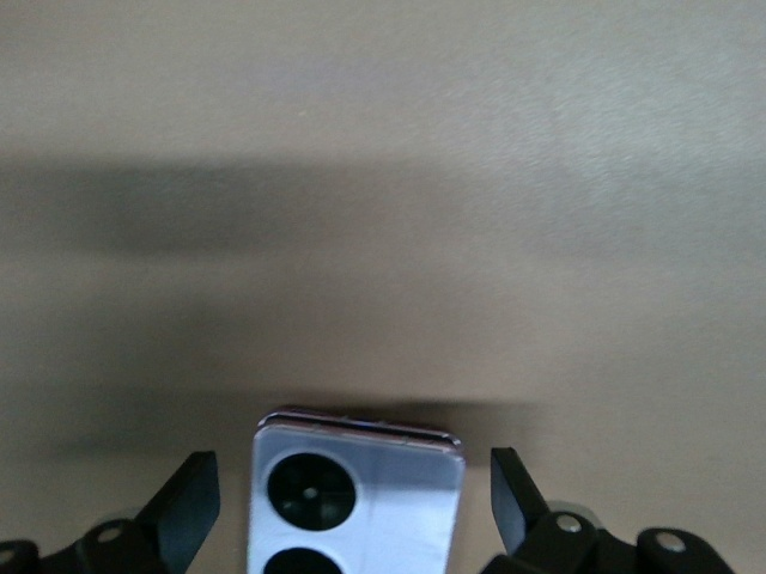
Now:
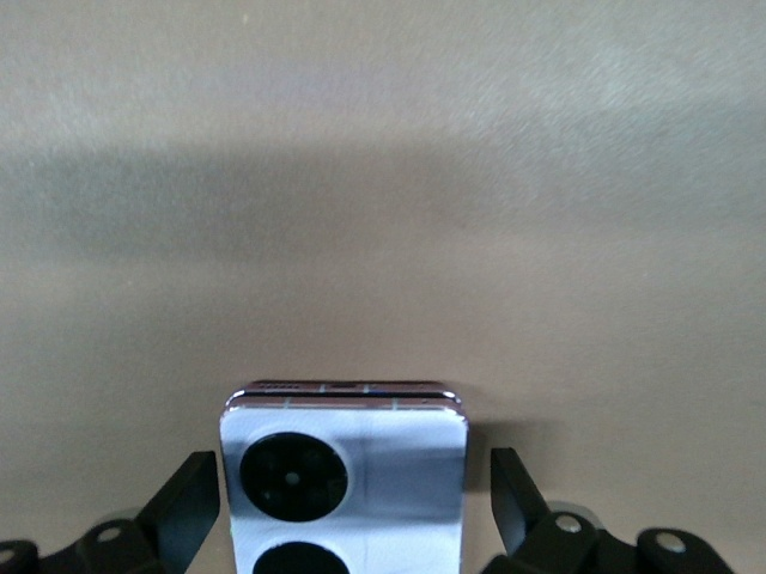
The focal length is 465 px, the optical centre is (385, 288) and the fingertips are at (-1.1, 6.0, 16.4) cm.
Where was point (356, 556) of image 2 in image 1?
[354, 566]
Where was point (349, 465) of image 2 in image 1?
[359, 487]
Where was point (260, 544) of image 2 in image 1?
[273, 546]
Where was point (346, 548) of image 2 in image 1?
[347, 557]
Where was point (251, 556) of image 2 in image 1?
[264, 556]
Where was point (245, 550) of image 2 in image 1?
[259, 551]
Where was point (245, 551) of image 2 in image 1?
[259, 552]
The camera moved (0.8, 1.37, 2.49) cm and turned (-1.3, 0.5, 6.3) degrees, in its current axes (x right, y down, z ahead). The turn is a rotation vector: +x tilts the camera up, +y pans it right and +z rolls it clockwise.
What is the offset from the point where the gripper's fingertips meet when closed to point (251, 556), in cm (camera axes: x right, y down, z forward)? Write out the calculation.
Same point in image 1: (264, 556)
Lens distortion: small
Without the rotation = (264, 556) rotated by (1.3, -0.5, -6.3) degrees = (291, 554)
Disparity in x = 291 - 251 = 40 px
Pixels from centre = 291 - 385 = -94 px
Depth = (focal length * move right - pixels from centre * move ahead) / disparity = (465 * 0.8 - (-94) * 2.49) / 40 = (372 - (-234.06)) / 40 = 606.06 / 40 = 15.2 cm
Right of the camera = (x - centre x) * depth / focal length = (251 - 385) * 15.2 / 465 = -4.4 cm
Down from the camera = (y - centre y) * depth / focal length = (556 - 288) * 15.2 / 465 = 8.8 cm
From the fingertips = (right, down, depth) - fingertips = (-4.4, 8.8, 15.2) - (-1.1, 6.0, 16.4) = (-3.3, 2.8, -1.2) cm
Would closing now pinch that exact spot? no
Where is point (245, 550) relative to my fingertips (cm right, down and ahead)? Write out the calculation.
Same point in image 1: (259, 551)
Lens distortion: small
Without the rotation = (259, 551) rotated by (1.3, -0.5, -6.3) degrees = (285, 550)
Disparity in x = 285 - 245 = 40 px
Pixels from centre = 285 - 385 = -100 px
Depth = (focal length * move right - pixels from centre * move ahead) / disparity = (465 * 0.8 - (-100) * 2.49) / 40 = (372 - (-249)) / 40 = 621 / 40 = 15.5 cm
Right of the camera = (x - centre x) * depth / focal length = (245 - 385) * 15.5 / 465 = -4.7 cm
Down from the camera = (y - centre y) * depth / focal length = (550 - 288) * 15.5 / 465 = 8.7 cm
From the fingertips = (right, down, depth) - fingertips = (-4.7, 8.7, 15.5) - (-1.1, 6.0, 16.4) = (-3.6, 2.7, -0.9) cm
Would closing now pinch that exact spot? no
